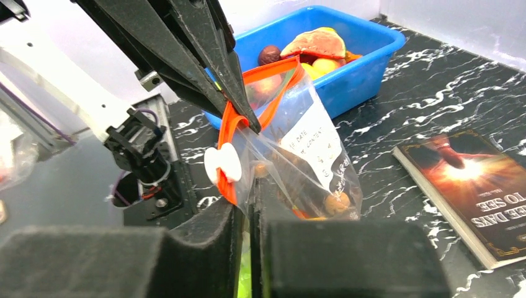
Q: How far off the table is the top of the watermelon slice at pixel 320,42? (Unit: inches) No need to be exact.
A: 4 inches
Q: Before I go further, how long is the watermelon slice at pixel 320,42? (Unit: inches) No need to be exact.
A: 5 inches
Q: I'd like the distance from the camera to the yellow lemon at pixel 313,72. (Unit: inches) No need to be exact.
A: 23 inches
